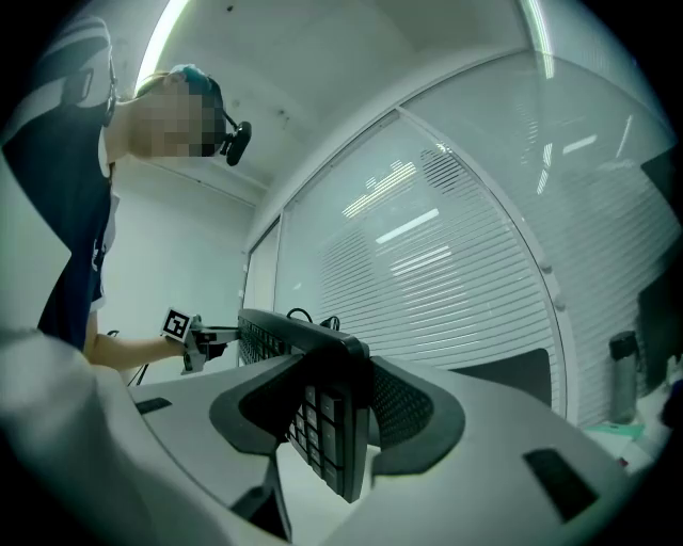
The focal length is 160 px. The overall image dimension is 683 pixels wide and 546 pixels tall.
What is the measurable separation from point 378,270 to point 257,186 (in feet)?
8.488

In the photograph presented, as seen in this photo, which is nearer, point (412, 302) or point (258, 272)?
point (412, 302)

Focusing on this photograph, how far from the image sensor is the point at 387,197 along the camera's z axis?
2.081ft

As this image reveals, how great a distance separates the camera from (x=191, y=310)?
1335 mm

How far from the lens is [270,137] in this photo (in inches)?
64.39

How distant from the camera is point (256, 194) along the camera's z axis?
2319mm

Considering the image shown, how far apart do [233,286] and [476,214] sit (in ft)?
7.188

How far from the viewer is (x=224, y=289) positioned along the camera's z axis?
1.666 metres

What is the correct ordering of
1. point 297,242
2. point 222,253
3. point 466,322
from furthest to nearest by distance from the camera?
point 222,253, point 297,242, point 466,322

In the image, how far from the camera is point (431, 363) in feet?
1.192

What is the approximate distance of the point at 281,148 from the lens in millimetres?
1783

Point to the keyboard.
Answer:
(289, 342)

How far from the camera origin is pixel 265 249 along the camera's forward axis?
169.0 cm

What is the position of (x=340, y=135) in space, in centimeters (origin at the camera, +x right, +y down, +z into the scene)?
(2.1, -114.9, 106.5)

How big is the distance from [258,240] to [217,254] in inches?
23.14

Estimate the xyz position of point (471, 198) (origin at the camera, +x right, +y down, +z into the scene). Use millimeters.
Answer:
(409, -241, 385)

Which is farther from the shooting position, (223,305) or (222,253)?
(222,253)

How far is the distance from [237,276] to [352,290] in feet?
5.819
